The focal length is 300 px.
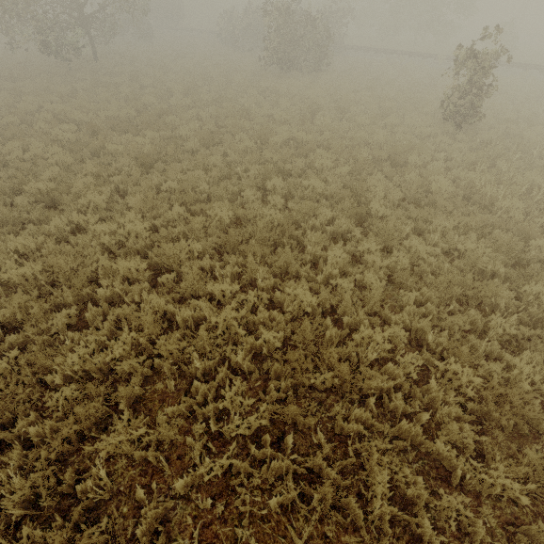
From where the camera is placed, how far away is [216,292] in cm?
526

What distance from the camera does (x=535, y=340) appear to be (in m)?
4.84

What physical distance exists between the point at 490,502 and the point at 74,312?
650 centimetres

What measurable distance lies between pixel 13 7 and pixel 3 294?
20.2 meters

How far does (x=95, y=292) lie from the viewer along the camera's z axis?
19.3 feet

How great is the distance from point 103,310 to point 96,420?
1.91 metres

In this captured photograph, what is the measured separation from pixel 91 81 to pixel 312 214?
738 inches

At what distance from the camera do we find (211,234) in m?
7.02

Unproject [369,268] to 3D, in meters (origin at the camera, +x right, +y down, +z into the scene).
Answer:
(2.00, -0.07, 6.15)

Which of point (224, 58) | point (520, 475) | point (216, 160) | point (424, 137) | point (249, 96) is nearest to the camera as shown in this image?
point (520, 475)

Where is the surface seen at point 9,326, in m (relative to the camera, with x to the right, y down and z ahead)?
(-4.52, 0.93, 5.26)

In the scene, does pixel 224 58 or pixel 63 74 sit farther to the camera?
pixel 224 58

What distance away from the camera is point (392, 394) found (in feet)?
14.0

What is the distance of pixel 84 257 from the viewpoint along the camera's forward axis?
639 cm

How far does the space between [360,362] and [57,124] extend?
13.7m

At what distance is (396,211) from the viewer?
7.47 meters

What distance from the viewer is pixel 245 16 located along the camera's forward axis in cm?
2651

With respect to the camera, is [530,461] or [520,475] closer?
[520,475]

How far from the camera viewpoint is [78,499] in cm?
357

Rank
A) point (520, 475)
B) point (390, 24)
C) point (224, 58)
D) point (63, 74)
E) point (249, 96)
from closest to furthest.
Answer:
point (520, 475)
point (249, 96)
point (63, 74)
point (224, 58)
point (390, 24)

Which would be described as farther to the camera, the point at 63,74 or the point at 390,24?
the point at 390,24

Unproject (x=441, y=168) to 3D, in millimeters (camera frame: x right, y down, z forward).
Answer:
(5391, -3278, 9441)

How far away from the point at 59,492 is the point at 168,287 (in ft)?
11.0
